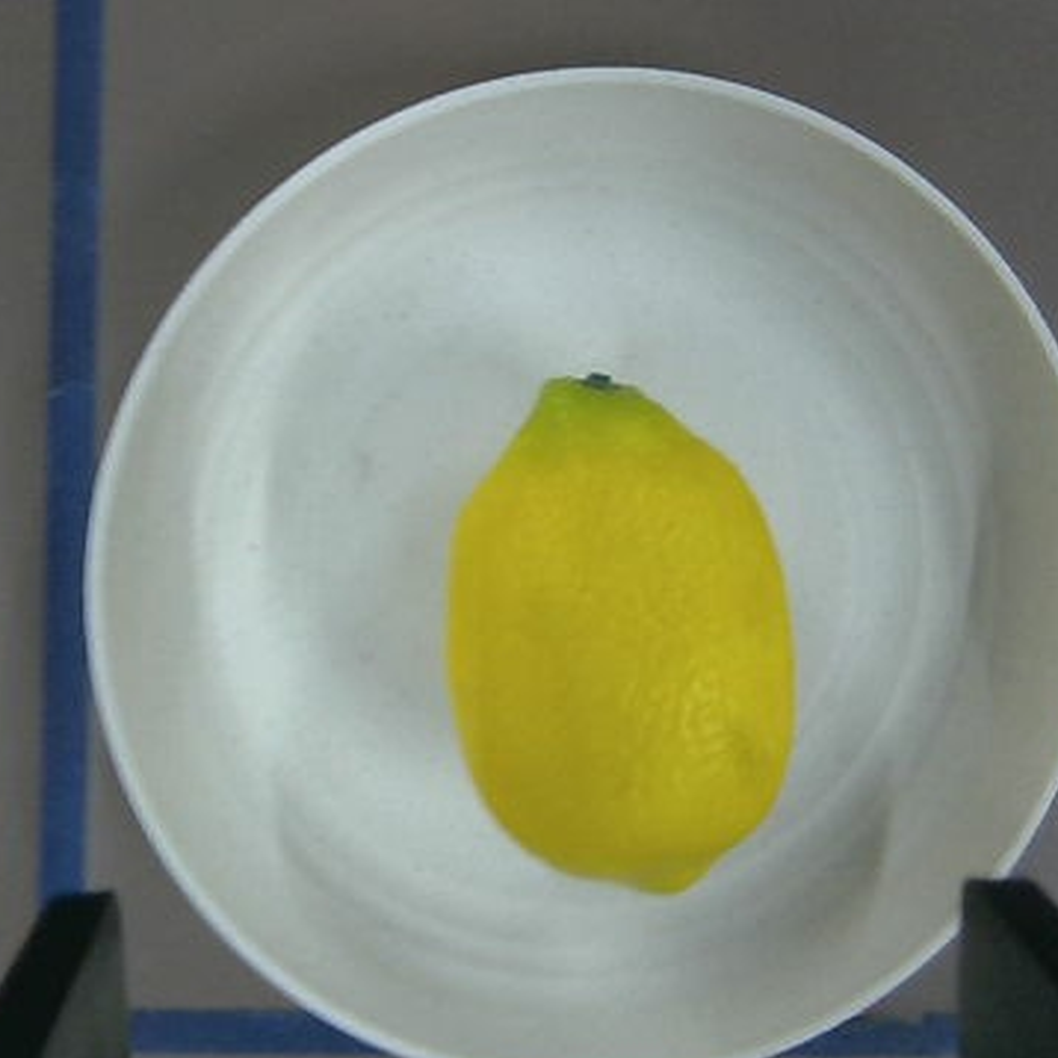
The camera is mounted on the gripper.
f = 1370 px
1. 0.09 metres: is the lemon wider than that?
No
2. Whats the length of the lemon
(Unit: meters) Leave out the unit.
0.086
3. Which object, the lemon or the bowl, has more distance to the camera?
bowl
